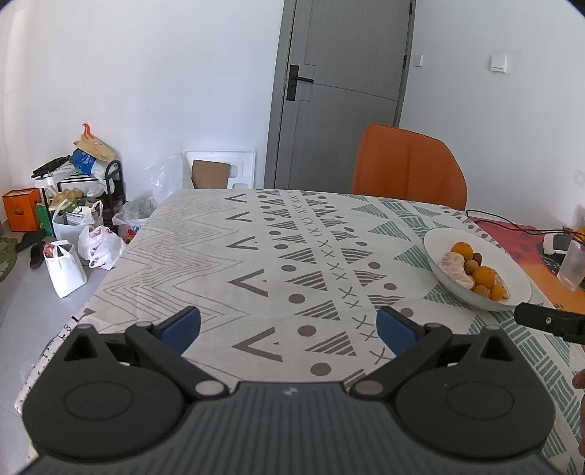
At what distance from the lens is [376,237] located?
439 mm

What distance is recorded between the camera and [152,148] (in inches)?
60.55

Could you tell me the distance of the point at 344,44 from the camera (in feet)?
4.46

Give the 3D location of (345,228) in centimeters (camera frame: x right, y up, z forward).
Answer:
(9.2, 2.6, 44.9)

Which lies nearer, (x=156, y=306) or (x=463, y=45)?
(x=156, y=306)

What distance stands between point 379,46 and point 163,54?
1.39 metres

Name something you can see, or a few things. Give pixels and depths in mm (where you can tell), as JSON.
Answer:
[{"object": "orange chair", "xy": [410, 168], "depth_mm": 872}, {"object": "glass", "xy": [572, 261]}]

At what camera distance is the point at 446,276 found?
0.31 m

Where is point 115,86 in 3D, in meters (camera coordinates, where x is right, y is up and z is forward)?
(-1.116, 1.015, 1.253)

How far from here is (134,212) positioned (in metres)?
1.48

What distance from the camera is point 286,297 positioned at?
29.8 cm

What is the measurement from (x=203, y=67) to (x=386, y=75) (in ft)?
3.88

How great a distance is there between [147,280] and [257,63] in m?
1.58

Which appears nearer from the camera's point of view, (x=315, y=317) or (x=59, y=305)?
(x=315, y=317)

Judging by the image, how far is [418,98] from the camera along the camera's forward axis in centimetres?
141.6

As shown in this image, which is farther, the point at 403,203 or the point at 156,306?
the point at 403,203

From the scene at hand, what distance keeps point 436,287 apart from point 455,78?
1373mm

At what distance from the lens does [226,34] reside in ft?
4.07
